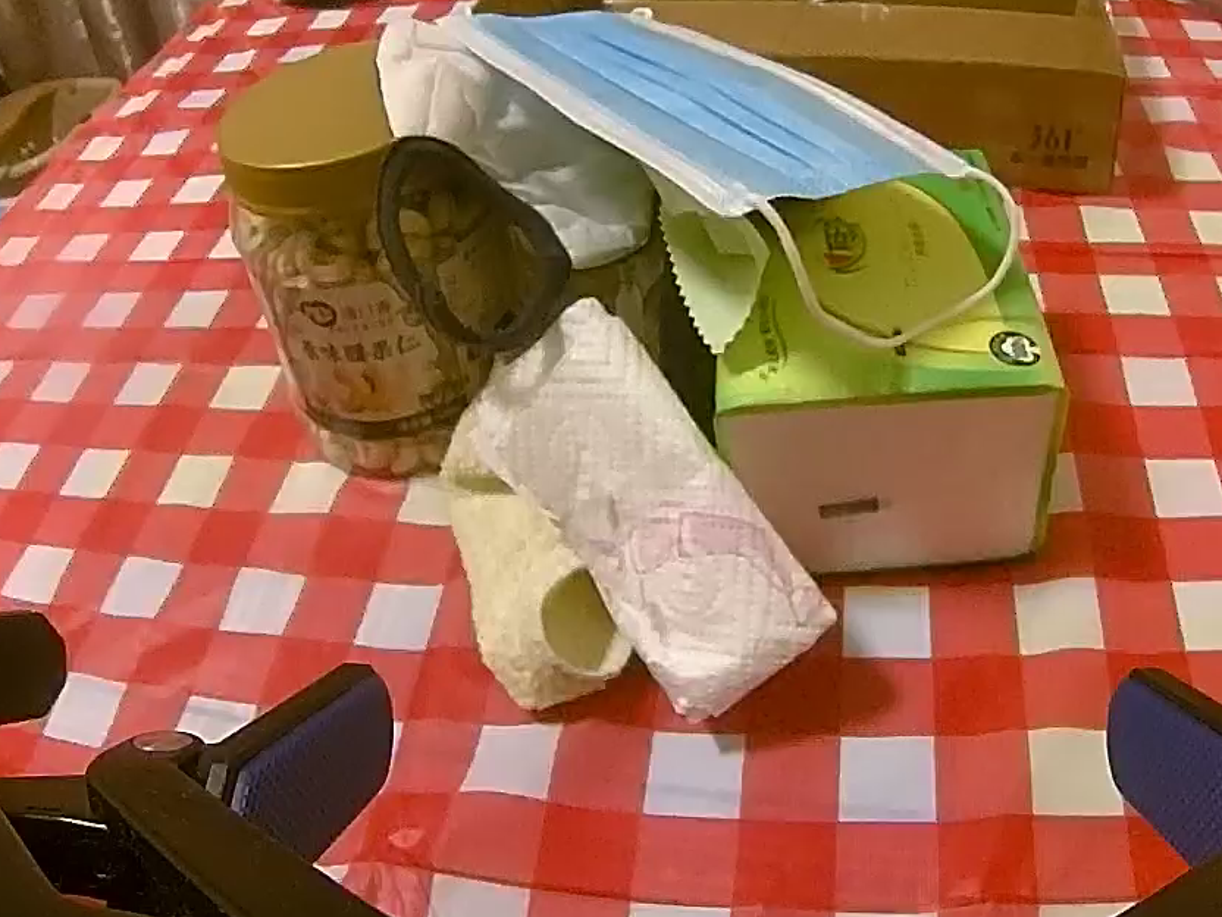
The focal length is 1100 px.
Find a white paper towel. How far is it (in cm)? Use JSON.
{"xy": [577, 421], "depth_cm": 31.7}
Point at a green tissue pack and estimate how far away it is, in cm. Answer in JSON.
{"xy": [920, 453], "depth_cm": 31.3}
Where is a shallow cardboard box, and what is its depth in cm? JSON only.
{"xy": [977, 30], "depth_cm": 63.3}
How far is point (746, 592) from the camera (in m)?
0.296
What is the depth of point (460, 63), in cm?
33.8
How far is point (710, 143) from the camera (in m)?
0.289
